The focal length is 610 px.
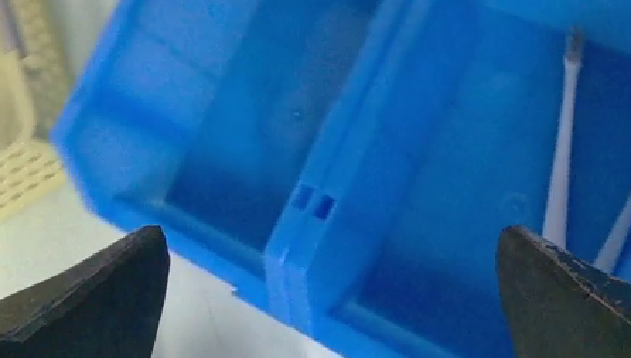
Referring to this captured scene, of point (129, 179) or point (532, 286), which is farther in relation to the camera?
point (129, 179)

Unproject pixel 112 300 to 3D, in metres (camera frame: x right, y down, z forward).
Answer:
(-0.038, 0.023, 0.114)

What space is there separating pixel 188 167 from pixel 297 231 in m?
0.168

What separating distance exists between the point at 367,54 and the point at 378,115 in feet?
0.096

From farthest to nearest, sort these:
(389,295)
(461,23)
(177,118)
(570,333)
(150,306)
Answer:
(177,118), (389,295), (461,23), (150,306), (570,333)

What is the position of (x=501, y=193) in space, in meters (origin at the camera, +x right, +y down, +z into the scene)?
(0.110, 0.008, 0.356)

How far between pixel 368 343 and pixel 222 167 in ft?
0.539

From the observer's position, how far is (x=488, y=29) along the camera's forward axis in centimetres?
37.6

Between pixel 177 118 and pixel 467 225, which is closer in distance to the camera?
pixel 467 225

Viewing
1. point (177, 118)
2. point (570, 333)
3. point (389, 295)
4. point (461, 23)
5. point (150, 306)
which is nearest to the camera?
point (570, 333)

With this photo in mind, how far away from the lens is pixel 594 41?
356 millimetres

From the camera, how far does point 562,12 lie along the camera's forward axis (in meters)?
0.345

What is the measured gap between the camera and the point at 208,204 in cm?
41.3

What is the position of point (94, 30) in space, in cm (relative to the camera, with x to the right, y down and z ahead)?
(-17.2, -11.6, 47.7)

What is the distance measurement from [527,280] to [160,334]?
0.331m

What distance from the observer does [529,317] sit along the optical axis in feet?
0.408

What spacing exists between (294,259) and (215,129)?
17.2cm

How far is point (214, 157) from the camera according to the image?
1.372 ft

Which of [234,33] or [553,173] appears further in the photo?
[234,33]

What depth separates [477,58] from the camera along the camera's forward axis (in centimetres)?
37.5

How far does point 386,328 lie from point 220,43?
0.215m

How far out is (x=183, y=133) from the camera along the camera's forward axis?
16.22 inches

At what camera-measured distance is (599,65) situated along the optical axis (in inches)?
13.86
